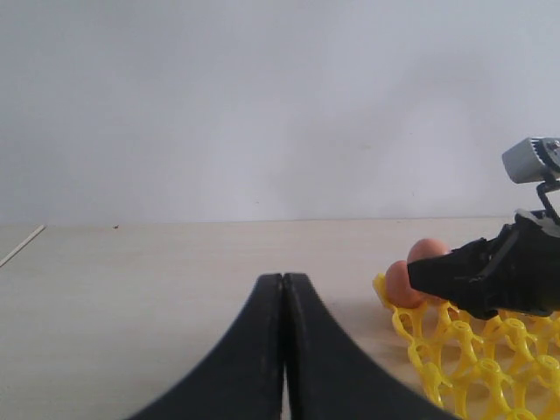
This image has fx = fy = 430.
Q: Depth estimate for the spot at pixel <35, 365>, please.
A: 15.9 inches
Q: For this image, determine the depth of the spot at pixel <66, 212>.
A: 27.1 inches
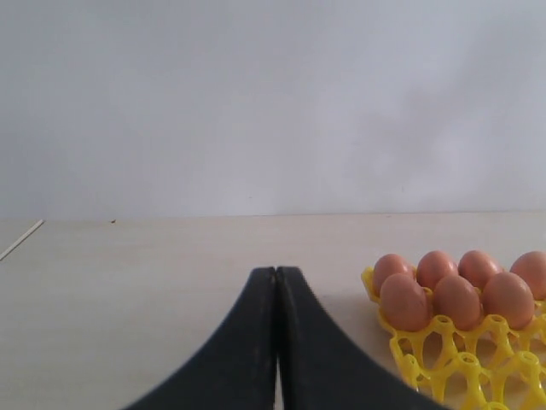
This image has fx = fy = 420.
Q: Depth estimate for the spot at pixel <65, 87>, please.
A: 23.7 inches
Q: For this image, determine the depth of the spot at pixel <382, 101>.
A: 25.9 inches
